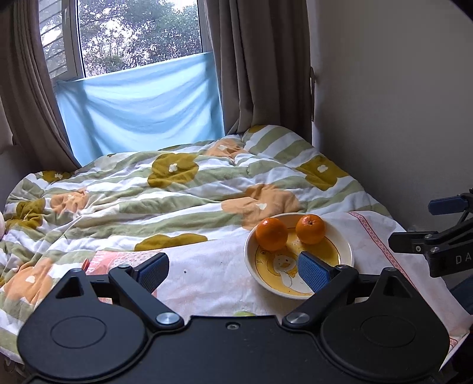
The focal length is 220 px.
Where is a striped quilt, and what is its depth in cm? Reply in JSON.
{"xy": [206, 191], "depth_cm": 89.3}
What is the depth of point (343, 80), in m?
0.97
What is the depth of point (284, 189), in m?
0.85
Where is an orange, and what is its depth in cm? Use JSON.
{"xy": [271, 231], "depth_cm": 38.7}
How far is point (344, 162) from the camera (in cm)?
119.4
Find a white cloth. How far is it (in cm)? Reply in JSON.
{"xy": [209, 280], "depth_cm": 37.5}
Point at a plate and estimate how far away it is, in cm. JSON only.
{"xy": [275, 270], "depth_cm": 37.5}
